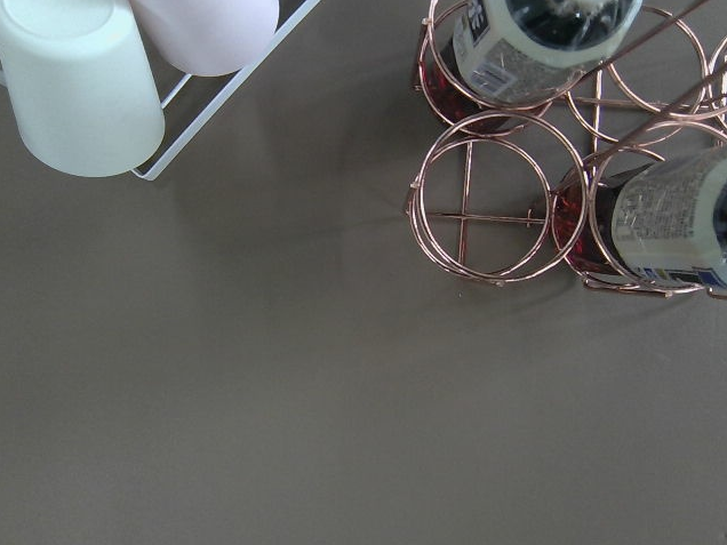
1. Can you tell if the point at (431, 479) is more than 29 cm away from the camera?
[A] Yes
[B] No
[A]
2. How far is the point at (72, 215) from me, looking through this camera?
[A] 20.9 cm
[B] 38.8 cm
[B]
3. Checking: how far is the point at (33, 159) from my camera right now?
[A] 80.0 cm
[B] 38.9 cm
[B]
4. distance from the point at (72, 215) to the point at (431, 479)?
[A] 32.4 cm
[B] 21.9 cm
[C] 14.8 cm
[A]
5. How far is the point at (548, 505) from me, looking through this camera?
[A] 67.2 cm
[B] 38.2 cm
[B]
6. Depth reading at the point at (682, 509)?
[A] 21.8 cm
[B] 38.0 cm
[B]
